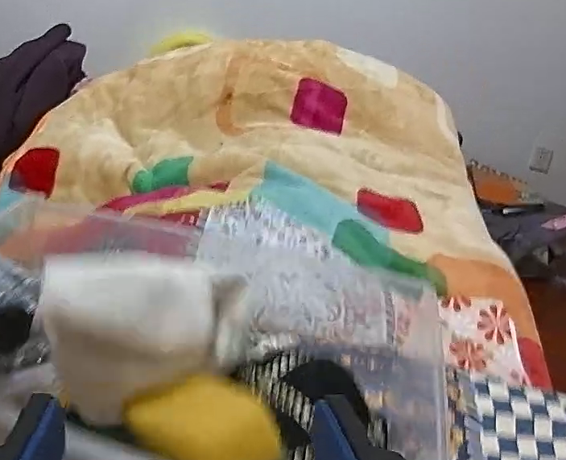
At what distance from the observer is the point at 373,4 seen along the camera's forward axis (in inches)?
56.81

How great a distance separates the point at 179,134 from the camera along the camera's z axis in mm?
750

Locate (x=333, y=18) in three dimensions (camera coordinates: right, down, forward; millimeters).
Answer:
(182, -664, 1476)

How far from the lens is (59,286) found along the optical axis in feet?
0.57

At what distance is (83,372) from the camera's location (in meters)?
0.18

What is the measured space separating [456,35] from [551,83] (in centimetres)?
39.2

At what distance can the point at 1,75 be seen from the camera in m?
0.85

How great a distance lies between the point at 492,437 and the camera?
265 mm

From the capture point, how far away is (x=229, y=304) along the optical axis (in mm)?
234

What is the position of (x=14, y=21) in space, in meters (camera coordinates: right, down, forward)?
(-0.893, -0.767, 1.460)

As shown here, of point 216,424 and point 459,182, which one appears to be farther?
point 459,182

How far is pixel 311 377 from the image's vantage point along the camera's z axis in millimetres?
211

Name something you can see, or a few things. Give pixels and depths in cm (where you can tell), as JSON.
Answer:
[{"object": "box", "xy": [409, 347]}, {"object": "white roll", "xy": [127, 331], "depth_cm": 18.4}]

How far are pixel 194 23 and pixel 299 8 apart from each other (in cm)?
33.5

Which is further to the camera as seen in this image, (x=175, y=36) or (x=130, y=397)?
(x=175, y=36)

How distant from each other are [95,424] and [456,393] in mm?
220

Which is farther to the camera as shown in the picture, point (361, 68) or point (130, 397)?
point (361, 68)

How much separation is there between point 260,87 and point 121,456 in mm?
700
